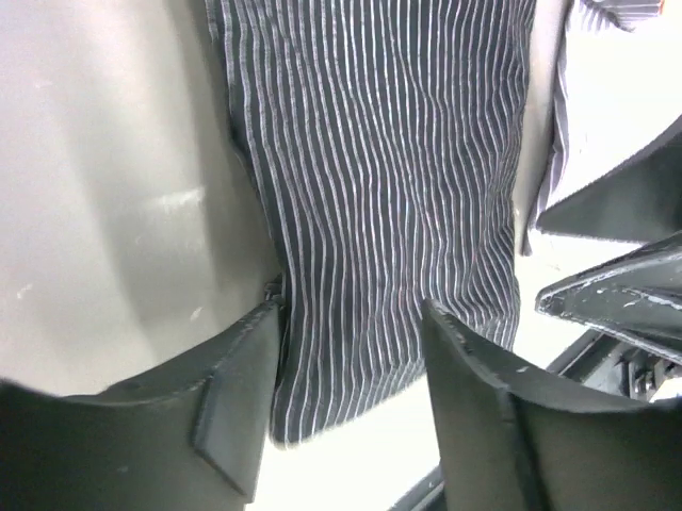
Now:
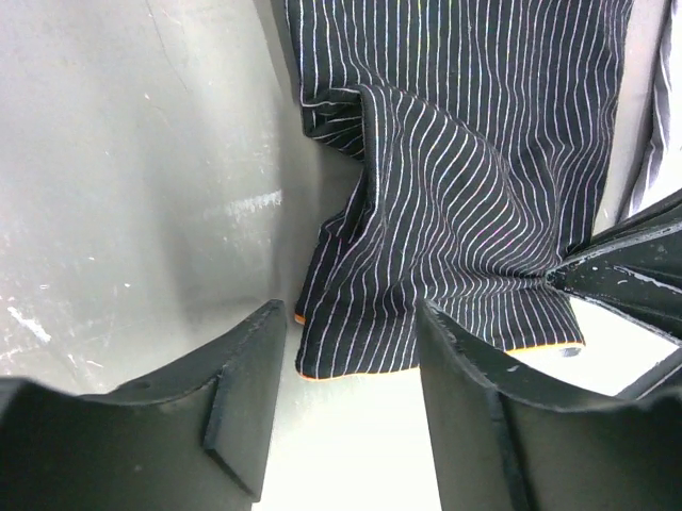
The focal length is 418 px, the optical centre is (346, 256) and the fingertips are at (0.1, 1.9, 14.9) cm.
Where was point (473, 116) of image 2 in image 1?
[404, 124]
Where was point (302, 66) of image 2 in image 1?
[228, 77]
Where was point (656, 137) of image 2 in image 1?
[558, 142]
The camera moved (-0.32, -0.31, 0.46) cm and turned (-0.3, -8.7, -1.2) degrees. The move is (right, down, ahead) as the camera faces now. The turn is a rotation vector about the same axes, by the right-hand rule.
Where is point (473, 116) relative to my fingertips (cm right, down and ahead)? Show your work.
In image 1: (404, 124)
Lens distortion: small
Without the rotation = (404, 124) rotated by (0.3, 8.7, 1.2) degrees = (474, 119)
Parallax in y = 119 - 116 = 3 px, too small to triangulate
Depth by eye ~ 17.6 cm
Right of the camera = (x - centre x) * depth / focal length = (473 - 346) * 17.6 / 418 = 5.3 cm
Down from the camera = (y - centre y) * depth / focal length = (116 - 256) * 17.6 / 418 = -5.9 cm
Offset = (right, down, depth) - fingertips = (5.3, -5.9, 17.6) - (0.1, 1.9, 14.9) = (5.2, -7.8, 2.7) cm
Is that point where the fingertips would close? no
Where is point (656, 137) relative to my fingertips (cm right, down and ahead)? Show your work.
In image 1: (558, 142)
Lens distortion: small
Without the rotation = (558, 142) rotated by (0.3, 8.7, 1.2) degrees = (648, 134)
Parallax in x = 648 - 656 = -8 px, too small to triangulate
Depth by eye ~ 24.1 cm
Right of the camera ~ 18.2 cm
Down from the camera ~ -6.9 cm
Offset = (right, down, depth) - fingertips = (18.2, -6.9, 24.1) - (0.1, 1.9, 14.9) = (18.1, -8.8, 9.2) cm
Is that point where the fingertips would close? no
